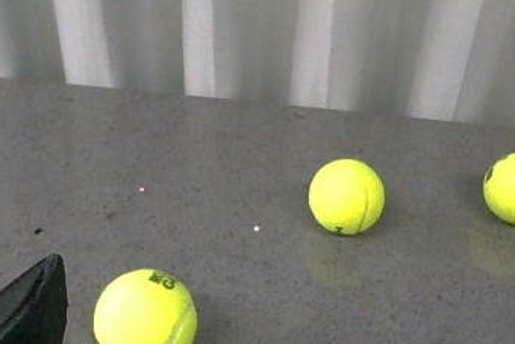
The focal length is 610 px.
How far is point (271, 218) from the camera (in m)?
0.554
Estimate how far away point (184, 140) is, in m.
0.672
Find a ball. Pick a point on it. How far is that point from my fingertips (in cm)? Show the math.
Where the fingertips would meet: pixel (305, 281), depth: about 10.2 cm
Ball: pixel (147, 320), depth: about 37.6 cm
Forward = object depth - fingertip depth = 37.6 - 10.2 = 27.4 cm
Right of the fingertips: about -7.4 cm
Down from the fingertips: about 8.2 cm
Total distance = sqrt(forward^2 + right^2 + down^2) = sqrt(27.4^2 + (-7.4)^2 + 8.2^2) = 29.5 cm
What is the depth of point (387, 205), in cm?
58.1
